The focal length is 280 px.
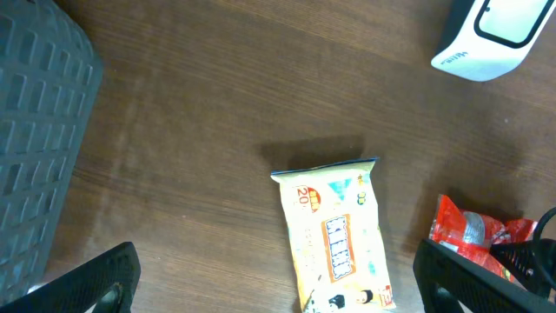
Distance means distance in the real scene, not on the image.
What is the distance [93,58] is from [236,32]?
0.171 meters

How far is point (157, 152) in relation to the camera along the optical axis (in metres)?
0.362

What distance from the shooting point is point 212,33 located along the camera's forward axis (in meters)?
0.364

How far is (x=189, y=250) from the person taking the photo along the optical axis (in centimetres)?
36.9

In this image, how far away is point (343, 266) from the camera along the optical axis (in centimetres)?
35.1

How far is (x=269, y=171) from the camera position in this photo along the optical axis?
0.375 metres

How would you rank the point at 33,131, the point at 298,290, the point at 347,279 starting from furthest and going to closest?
the point at 298,290 > the point at 347,279 > the point at 33,131

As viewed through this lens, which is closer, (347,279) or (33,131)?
(33,131)

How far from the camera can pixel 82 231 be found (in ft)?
1.167

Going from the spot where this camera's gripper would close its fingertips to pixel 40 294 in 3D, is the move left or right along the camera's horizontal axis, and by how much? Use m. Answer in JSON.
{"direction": "left", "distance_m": 0.051}

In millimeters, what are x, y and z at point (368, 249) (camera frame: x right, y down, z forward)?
(112, 115, 350)

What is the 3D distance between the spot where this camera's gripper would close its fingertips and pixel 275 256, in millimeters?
301

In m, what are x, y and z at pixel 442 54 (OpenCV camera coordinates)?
(0.212, -0.133, 0.362)

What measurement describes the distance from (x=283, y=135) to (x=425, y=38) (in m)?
0.240

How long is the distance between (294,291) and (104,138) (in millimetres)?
320

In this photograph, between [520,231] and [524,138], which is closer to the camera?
[520,231]

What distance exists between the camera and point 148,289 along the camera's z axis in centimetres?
36.6

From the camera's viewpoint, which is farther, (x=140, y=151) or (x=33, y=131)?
(x=140, y=151)

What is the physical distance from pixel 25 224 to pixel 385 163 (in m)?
0.413

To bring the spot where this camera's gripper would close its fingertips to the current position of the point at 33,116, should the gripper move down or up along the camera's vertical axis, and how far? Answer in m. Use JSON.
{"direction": "up", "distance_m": 0.068}

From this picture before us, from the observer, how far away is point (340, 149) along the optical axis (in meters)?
0.383

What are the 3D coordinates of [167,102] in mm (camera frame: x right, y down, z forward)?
(-143, -70, 361)

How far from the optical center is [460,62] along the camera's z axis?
1.185ft

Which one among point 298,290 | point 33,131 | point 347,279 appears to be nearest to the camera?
point 33,131

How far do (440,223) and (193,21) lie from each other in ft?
1.359

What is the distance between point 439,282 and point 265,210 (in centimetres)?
30.4

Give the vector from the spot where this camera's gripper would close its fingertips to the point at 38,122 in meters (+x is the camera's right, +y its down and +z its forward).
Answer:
(-0.206, -0.064, 0.146)
